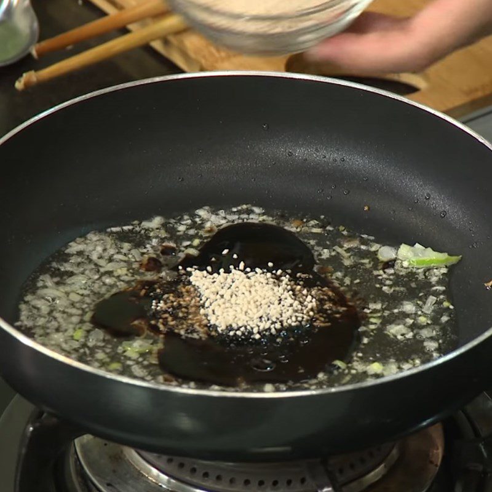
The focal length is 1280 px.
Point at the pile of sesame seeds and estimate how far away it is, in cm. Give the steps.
Pixel: (251, 301)
Edges: (191, 283), (315, 309)
Size in pixels = √((315 − 191)² + (309 − 283)²) = 127 px
Real size ≈ 7.1 cm
Distance from the camera = focal length × real size / size in pixels = 1280 × 7.1 / 127 = 71.6 cm
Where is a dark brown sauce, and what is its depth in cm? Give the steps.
Pixel: (245, 352)
Edges: (94, 317), (358, 317)
Size in pixels = 358 − 94 = 264 px
Real size ≈ 14.3 cm
Distance from the camera = focal length × real size / size in pixels = 1280 × 14.3 / 264 = 69.3 cm
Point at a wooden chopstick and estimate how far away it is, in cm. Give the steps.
Pixel: (104, 50)
Edges: (15, 86), (184, 21)
Size in pixels = √((184 − 15)² + (86 − 21)²) = 181 px
Real size ≈ 12.5 cm
Distance from the camera = focal length × real size / size in pixels = 1280 × 12.5 / 181 = 88.4 cm
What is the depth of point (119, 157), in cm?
79.8
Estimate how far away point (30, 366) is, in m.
0.578
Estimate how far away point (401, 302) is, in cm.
72.7
